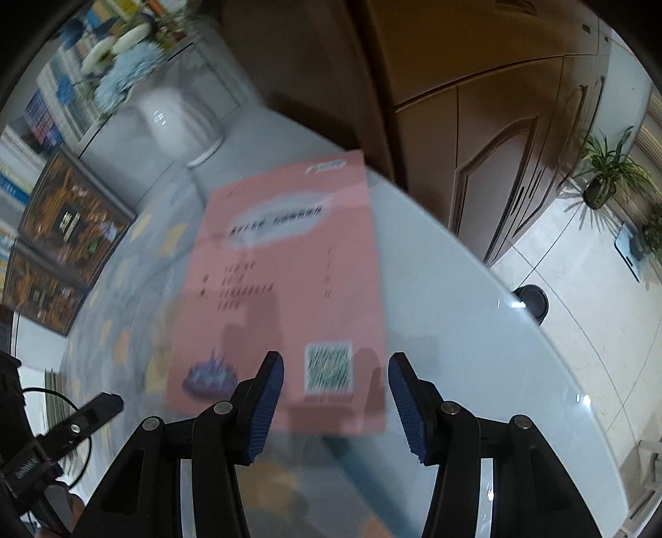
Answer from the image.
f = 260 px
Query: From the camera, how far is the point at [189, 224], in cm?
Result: That's 25.2 cm.
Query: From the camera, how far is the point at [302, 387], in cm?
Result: That's 14.8 cm.
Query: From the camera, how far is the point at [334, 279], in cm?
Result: That's 16.8 cm.
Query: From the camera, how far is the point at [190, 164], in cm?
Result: That's 30.6 cm.
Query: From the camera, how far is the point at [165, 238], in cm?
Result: That's 26.3 cm.
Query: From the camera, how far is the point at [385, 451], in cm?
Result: That's 12.4 cm.
